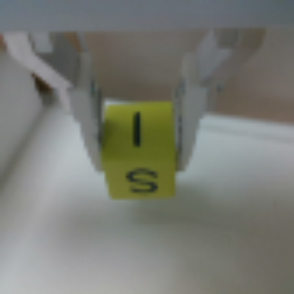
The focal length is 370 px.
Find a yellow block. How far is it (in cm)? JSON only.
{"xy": [138, 152], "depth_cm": 18.9}
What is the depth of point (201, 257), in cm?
18.9
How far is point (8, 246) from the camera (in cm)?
20.1
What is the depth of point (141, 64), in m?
0.373
